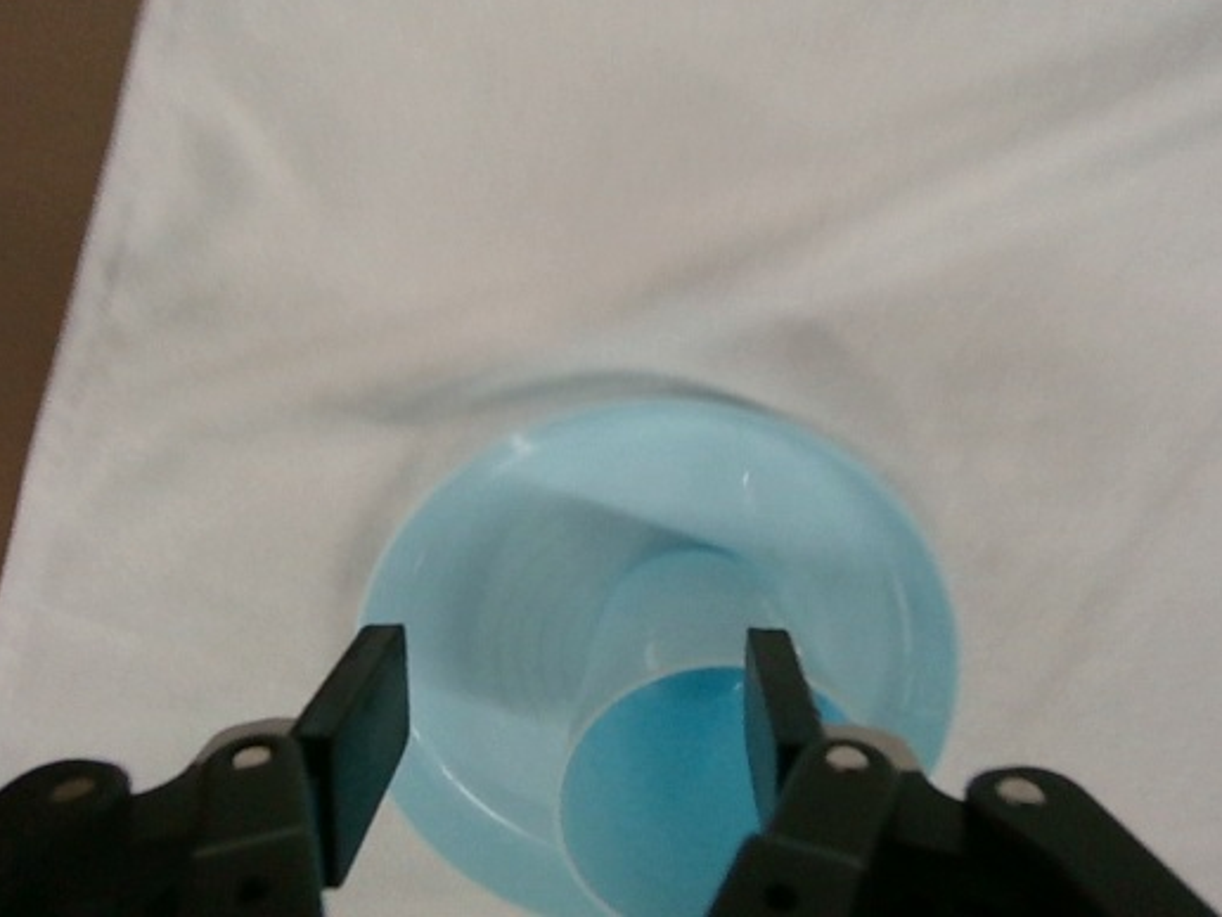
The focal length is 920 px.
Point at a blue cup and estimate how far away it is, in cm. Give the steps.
Position in the image: (579, 584)
Edge pixels: (401, 807), (887, 490)
Size in the image = sqrt((887 - 401)^2 + (807 - 490)^2) = 580 px
Physical size: about 18.5 cm
Distance = focal length * physical size / size in the image = 920 * 18.5 / 580 = 29.3 cm
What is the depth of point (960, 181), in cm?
25.4
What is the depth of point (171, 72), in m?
0.247
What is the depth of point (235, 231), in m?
0.257
